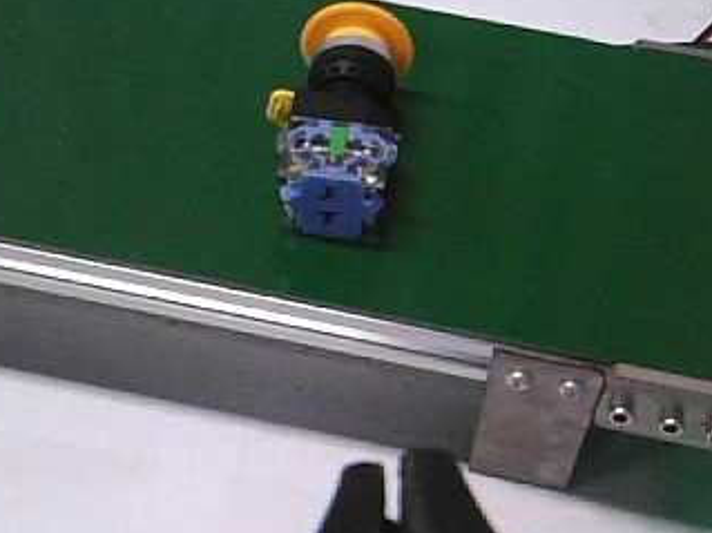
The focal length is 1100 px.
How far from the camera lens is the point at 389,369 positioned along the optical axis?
339mm

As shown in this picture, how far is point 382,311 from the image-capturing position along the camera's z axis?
0.326 metres

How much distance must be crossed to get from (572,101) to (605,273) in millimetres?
78

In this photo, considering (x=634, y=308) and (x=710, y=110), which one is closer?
(x=634, y=308)

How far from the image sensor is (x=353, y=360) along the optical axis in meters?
0.338

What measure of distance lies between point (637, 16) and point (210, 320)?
30.0 cm

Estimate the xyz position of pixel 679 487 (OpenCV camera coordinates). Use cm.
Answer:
(10.9, 7.4, 37.0)

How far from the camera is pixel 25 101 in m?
0.372

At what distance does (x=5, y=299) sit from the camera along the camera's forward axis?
14.12 inches

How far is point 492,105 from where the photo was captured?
384mm

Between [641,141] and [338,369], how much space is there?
0.133 meters

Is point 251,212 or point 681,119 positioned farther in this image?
point 681,119

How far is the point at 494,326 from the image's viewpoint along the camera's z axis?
12.77 inches

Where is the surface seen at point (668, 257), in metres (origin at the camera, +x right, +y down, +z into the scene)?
(0.098, -0.003, 0.343)

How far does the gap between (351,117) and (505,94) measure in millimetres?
81

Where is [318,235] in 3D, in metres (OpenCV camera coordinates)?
(-0.012, -0.010, 0.342)

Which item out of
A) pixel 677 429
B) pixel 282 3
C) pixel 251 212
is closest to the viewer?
pixel 677 429

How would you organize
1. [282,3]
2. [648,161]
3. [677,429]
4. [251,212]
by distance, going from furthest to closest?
[282,3] > [648,161] > [251,212] > [677,429]

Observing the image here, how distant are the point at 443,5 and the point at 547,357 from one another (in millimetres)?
259

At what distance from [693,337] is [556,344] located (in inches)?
1.62

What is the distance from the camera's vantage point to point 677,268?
34.1cm

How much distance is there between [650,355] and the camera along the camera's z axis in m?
0.319

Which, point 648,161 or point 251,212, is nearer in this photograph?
point 251,212
